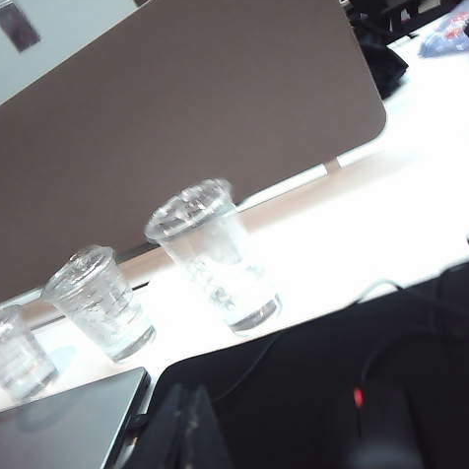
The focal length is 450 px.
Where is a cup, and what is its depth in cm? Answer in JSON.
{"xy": [198, 227], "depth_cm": 39.5}
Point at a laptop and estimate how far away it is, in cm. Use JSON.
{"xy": [73, 429], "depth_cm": 44.1}
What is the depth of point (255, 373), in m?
0.401
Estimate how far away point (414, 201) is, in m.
0.510
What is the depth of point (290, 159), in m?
0.685
